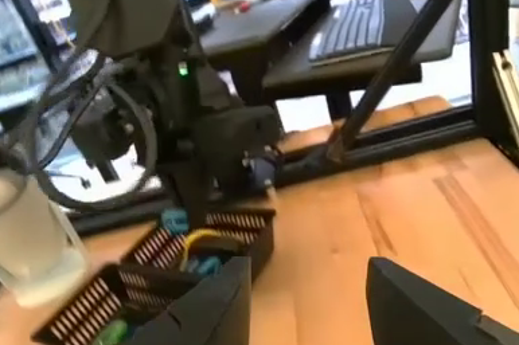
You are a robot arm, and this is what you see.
how should u move the fingers to reach the black basket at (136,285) (side, height, depth)
[inches] A rough figure will do. Leave out the unit. Use signs: + is left and up and forward. +6, -8, +13
